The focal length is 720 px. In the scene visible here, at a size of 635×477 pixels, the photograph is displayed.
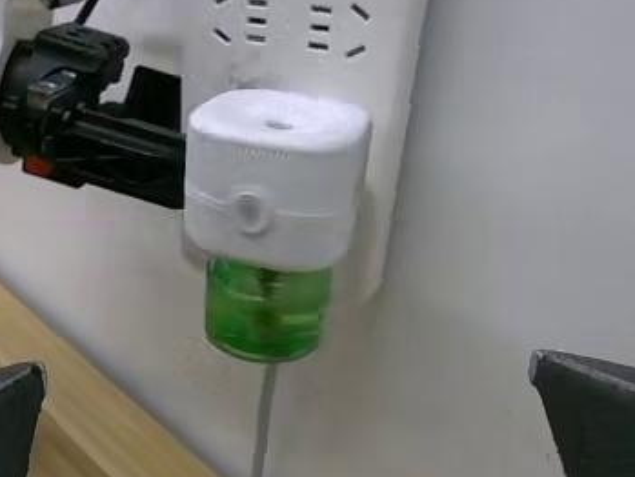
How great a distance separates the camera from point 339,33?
25.3 cm

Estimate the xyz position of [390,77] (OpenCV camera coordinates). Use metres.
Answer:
(0.024, -0.055, 0.257)

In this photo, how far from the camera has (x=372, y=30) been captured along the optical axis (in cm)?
25.0

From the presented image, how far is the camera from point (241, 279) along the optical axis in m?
0.234

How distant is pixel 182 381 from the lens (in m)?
0.498

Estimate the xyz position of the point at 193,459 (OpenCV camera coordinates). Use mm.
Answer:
(-80, 143, 443)

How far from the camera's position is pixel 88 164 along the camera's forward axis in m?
0.273

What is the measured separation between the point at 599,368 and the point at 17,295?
58.1 cm

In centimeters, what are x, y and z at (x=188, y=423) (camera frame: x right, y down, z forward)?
(-8.9, 12.8, 47.6)

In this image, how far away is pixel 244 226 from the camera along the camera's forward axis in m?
0.220

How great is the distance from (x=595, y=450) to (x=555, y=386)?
1.4 centimetres

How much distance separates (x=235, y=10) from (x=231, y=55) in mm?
16

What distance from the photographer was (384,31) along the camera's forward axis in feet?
0.821

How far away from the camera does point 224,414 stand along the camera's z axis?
47.3cm

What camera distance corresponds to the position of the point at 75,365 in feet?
1.661
